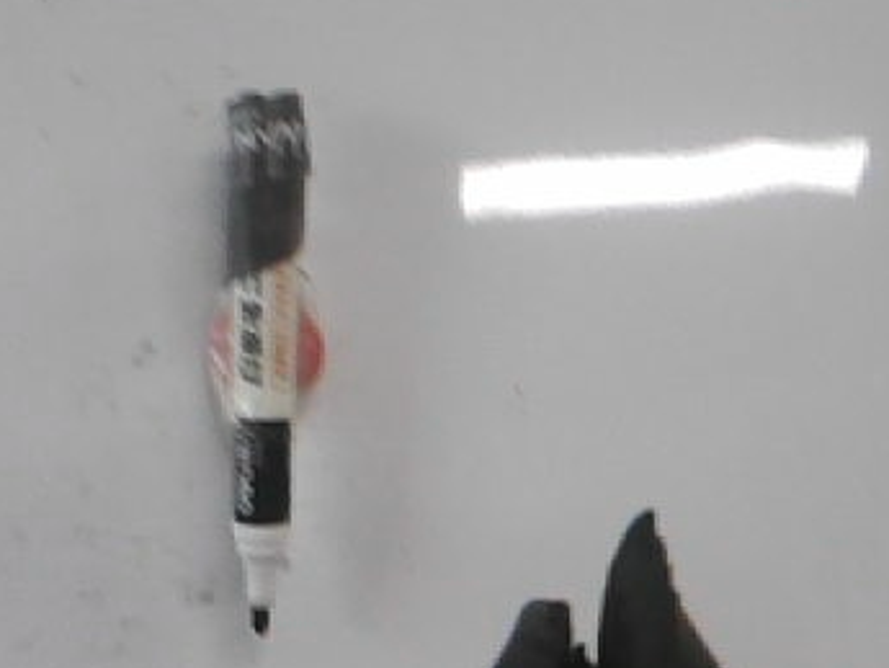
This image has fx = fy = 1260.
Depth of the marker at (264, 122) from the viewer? Depth: 313 mm.
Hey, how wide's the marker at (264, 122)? Best guess: 16 mm.
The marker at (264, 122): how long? It comes to about 140 mm.
